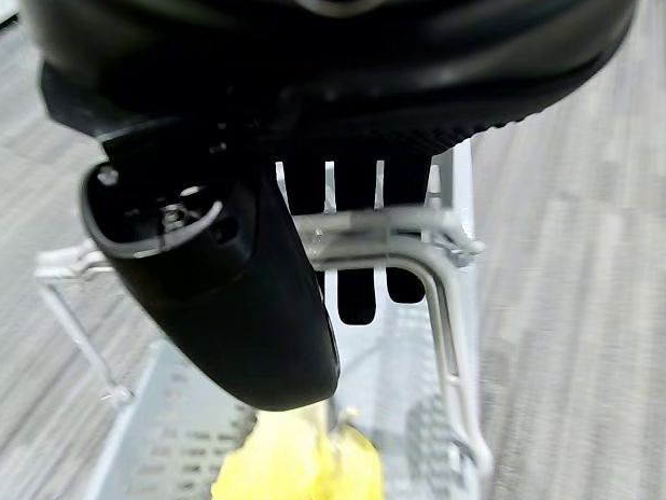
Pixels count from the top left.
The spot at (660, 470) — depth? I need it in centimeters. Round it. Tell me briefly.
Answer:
The estimated depth of the spot at (660, 470) from the camera is 47 cm.
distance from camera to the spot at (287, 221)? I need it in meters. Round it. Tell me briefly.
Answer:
In camera coordinates, the spot at (287, 221) has a depth of 0.07 m.
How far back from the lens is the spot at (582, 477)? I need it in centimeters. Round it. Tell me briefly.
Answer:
The camera sees the spot at (582, 477) at a depth of 48 cm.
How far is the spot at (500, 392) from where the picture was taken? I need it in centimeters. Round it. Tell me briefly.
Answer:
The depth of the spot at (500, 392) is 55 cm.
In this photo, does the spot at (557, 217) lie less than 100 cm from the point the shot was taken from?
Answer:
yes
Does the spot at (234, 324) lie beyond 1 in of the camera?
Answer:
yes
